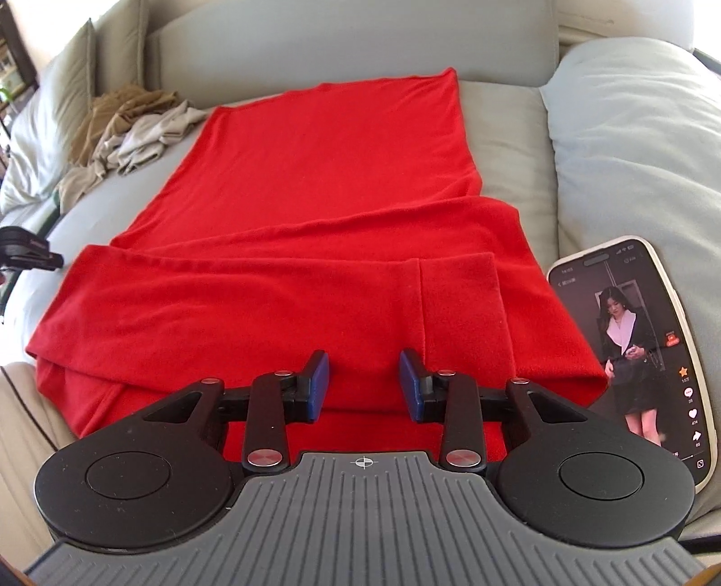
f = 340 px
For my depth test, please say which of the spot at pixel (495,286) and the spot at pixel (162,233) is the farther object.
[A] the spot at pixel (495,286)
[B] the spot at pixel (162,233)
[B]
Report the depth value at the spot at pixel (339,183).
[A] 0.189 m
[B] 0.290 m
[B]
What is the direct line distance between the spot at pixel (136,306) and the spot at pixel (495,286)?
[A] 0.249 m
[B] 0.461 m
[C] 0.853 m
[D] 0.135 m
[A]
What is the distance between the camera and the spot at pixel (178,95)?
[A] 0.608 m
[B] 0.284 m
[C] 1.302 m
[A]
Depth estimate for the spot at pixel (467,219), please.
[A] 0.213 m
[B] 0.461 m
[A]
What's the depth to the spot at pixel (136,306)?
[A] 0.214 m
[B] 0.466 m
[A]
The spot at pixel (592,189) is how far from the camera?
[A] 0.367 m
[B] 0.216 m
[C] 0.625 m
[B]
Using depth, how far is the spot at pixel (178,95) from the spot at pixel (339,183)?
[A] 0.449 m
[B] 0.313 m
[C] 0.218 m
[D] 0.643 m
[D]
